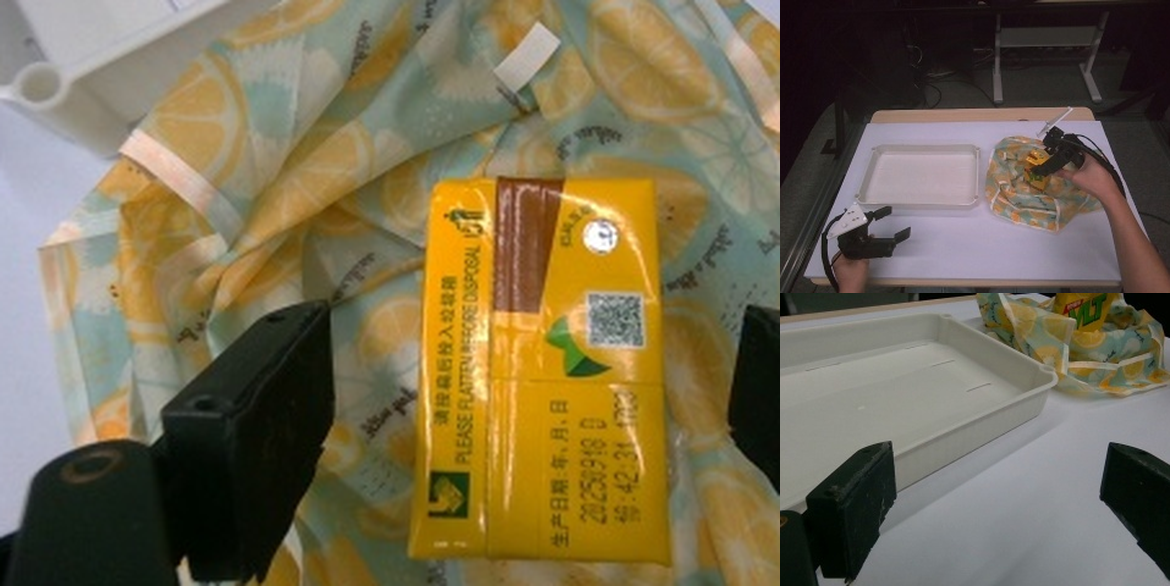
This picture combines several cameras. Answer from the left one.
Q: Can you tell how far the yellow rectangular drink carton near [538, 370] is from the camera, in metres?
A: 0.091 m
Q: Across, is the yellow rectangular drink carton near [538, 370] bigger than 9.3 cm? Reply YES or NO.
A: NO
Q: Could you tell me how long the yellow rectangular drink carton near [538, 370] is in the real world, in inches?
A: 2.4 in
